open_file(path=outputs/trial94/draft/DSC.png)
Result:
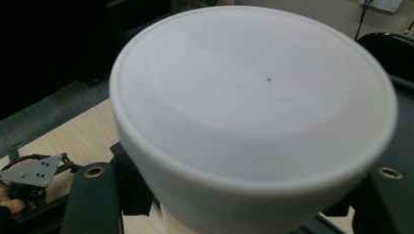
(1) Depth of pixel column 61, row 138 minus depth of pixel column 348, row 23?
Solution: Roughly -0.87 metres.
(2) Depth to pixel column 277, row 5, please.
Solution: Maybe 1.65 metres.
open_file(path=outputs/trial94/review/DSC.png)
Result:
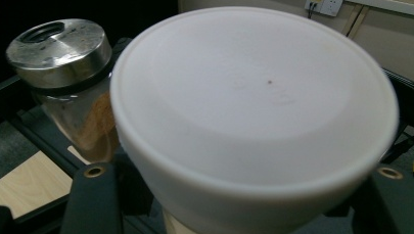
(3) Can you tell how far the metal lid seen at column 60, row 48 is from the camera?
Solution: About 0.15 metres from the camera.
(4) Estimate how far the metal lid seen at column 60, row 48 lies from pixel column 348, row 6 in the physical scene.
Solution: approx 1.57 metres
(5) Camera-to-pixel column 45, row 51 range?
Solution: The depth is 0.15 metres.
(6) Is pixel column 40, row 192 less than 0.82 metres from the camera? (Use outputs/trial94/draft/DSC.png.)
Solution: yep
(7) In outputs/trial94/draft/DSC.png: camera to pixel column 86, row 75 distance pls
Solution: Looks like 1.42 metres.
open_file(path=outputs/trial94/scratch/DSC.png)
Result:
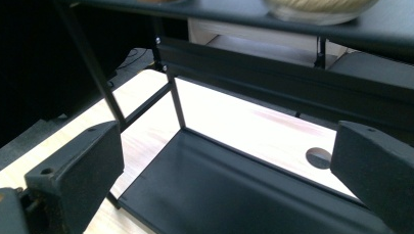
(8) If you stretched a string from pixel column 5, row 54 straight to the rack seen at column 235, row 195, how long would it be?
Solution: The distance is about 1.30 metres.
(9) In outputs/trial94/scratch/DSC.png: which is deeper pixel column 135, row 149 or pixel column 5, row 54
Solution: Pixel column 5, row 54, I'd say.
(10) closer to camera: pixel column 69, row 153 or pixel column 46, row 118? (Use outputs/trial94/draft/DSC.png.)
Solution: Pixel column 69, row 153 is nearer the lens.
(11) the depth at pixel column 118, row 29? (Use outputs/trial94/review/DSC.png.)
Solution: Roughly 1.44 metres from the viewpoint.
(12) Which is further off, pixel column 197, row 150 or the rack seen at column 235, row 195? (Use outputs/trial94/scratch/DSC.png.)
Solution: Pixel column 197, row 150 lies farther out.
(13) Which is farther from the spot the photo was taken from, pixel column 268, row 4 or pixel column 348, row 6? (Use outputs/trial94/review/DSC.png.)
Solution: Pixel column 268, row 4 is the more distant one.
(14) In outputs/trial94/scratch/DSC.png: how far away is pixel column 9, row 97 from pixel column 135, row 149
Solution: Best guess: 1.11 metres.
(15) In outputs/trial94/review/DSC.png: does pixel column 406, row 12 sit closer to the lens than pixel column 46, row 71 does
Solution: nope
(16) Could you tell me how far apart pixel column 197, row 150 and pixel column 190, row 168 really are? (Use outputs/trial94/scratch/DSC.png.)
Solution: Around 0.04 metres.
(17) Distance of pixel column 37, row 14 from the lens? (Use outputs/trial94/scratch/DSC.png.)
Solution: Around 1.11 metres.
